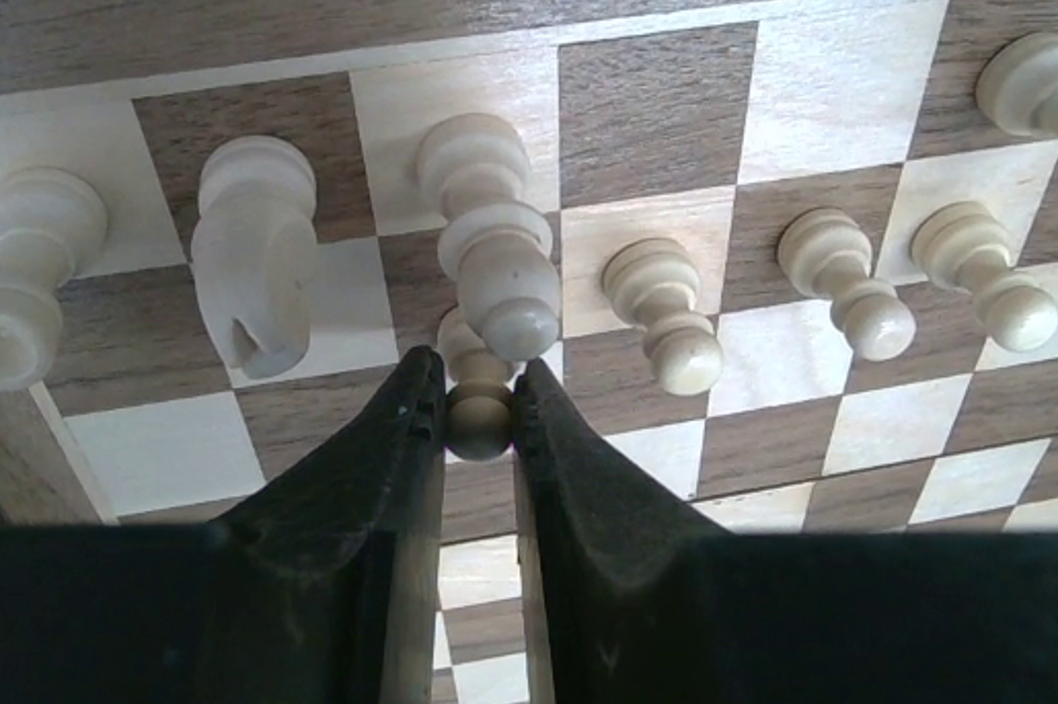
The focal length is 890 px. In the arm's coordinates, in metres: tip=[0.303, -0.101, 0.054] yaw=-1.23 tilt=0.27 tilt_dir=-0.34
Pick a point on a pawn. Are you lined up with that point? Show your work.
Pawn: at (824, 245)
Spot straight below the gripper: (477, 370)
Gap right in the picture ≈ 0.061 m
Gap up in the picture ≈ 0.014 m
Picture right, in the arm's axes = (cos(yaw), sin(yaw)) = (cos(-1.23), sin(-1.23)) = (0.334, -0.942)
Picture up, in the arm's axes = (-sin(yaw), cos(yaw)) = (0.942, 0.334)
Move = gap right × picture right + gap up × picture up = 0.061 × (0.334, -0.942) + 0.014 × (0.942, 0.334) = (0.034, -0.053) m
New position = tip + move = (0.303, -0.101) + (0.034, -0.053) = (0.337, -0.154) m
Length of the move = √(0.034² + (-0.053)²) = 0.063 m
Lined up (within 0.02 m)? 0.063 ≥ 0.02, so no
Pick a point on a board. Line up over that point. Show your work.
Board: at (728, 5)
Spot straight below the gripper: (477, 370)
Gap right in the picture ≈ 0.040 m
Gap up in the picture ≈ 0.056 m
Picture right, in the arm's axes = (cos(yaw), sin(yaw)) = (cos(-1.23), sin(-1.23)) = (0.334, -0.942)
Picture up, in the arm's axes = (-sin(yaw), cos(yaw)) = (0.942, 0.334)
Move = gap right × picture right + gap up × picture up = 0.040 × (0.334, -0.942) + 0.056 × (0.942, 0.334) = (0.066, -0.019) m
New position = tip + move = (0.303, -0.101) + (0.066, -0.019) = (0.369, -0.120) m
Length of the move = √(0.066² + (-0.019)²) = 0.069 m
Lined up before the move (within 0.02 m)? 0.069 ≥ 0.02, so no
